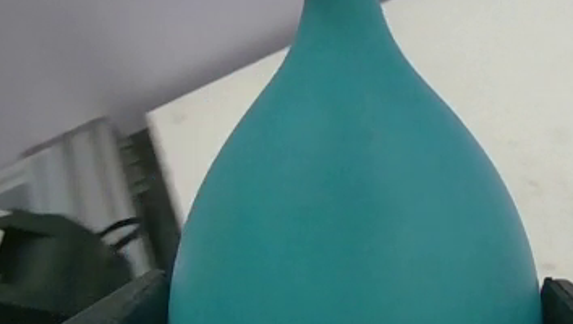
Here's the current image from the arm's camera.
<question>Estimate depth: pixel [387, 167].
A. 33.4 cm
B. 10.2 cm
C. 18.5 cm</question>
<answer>B</answer>
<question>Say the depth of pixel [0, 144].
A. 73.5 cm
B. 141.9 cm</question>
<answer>A</answer>
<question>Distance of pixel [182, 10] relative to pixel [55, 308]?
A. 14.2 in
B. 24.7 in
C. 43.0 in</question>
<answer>A</answer>
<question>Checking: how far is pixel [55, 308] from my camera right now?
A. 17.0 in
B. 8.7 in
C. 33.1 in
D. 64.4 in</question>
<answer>A</answer>
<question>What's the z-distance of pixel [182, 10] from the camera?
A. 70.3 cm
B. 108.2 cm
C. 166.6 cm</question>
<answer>A</answer>
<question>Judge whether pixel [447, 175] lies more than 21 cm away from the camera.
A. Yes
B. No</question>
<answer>B</answer>
